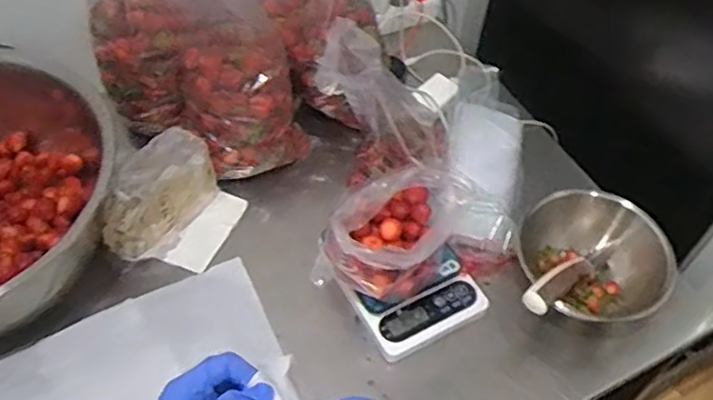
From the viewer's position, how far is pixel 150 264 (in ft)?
2.65

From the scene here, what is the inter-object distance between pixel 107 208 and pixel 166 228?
0.09 metres

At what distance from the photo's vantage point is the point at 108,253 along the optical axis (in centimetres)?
75.8

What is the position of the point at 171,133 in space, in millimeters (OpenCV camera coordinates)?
(-212, -76, 792)

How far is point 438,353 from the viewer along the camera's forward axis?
81.9 cm

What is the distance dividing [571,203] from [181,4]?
50.0cm

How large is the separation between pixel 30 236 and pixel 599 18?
2.680 ft

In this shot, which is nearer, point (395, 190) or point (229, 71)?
point (395, 190)

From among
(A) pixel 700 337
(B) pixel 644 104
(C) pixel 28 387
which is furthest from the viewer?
(A) pixel 700 337

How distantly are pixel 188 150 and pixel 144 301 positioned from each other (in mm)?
177

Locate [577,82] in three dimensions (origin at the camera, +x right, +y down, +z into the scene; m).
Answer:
(0.339, -0.181, 1.063)

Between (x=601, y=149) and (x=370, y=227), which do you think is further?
(x=601, y=149)

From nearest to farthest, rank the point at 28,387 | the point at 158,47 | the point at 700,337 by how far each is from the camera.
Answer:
1. the point at 28,387
2. the point at 158,47
3. the point at 700,337

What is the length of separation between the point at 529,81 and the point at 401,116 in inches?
11.63

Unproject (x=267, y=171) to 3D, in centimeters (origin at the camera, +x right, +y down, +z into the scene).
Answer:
(-11.3, -3.6, 87.9)

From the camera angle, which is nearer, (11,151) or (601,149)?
(11,151)

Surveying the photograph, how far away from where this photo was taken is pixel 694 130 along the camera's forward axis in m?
1.00

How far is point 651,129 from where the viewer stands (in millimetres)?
1036

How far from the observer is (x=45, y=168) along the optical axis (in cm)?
84.2

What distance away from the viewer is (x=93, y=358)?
731 millimetres

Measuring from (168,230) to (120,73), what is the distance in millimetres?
194

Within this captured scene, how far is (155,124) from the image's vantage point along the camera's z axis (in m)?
0.86

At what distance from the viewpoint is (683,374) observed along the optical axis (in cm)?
149.5
